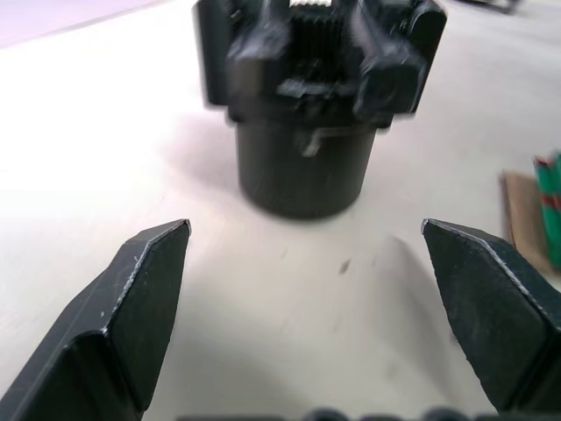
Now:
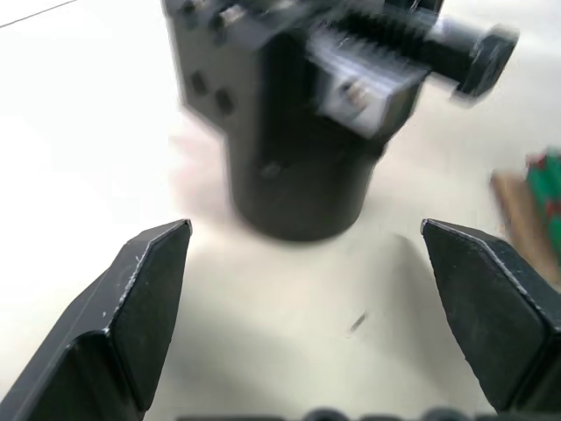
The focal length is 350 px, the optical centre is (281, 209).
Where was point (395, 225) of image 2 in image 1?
[394, 203]
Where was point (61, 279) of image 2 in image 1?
[108, 200]
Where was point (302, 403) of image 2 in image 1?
[274, 318]
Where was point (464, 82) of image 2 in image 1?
moved
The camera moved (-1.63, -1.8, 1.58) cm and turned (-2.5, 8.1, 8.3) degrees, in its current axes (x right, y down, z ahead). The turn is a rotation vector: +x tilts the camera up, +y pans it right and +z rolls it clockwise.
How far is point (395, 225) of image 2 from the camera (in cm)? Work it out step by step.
Match in image 1: (394, 203)
Lens distortion: small
Without the rotation = (394, 203) rotated by (2.5, -8.1, -8.3) degrees = (339, 176)
Shift in x = 339 - 395 = -56 px
Pixels from centre = 339 - 281 = 58 px
Depth = (focal length · move right - pixels from centre · move ahead) / shift = (350 · (-1.63) - 58 · 1.58) / (-56) = (-570.5 - 91.64) / (-56) = -662.14 / (-56) = 11.8 cm
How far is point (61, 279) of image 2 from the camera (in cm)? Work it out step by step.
Match in image 1: (108, 200)
Lens distortion: small
Without the rotation = (108, 200) rotated by (2.5, -8.1, -8.3) degrees = (41, 214)
Shift in y = 214 - 279 = -65 px
Pixels from centre = 214 - 209 = 5 px
Depth = (focal length · move down - pixels from centre · move ahead) / shift = (350 · (-1.8) - 5 · 1.58) / (-65) = (-630 - 7.9) / (-65) = -637.9 / (-65) = 9.8 cm
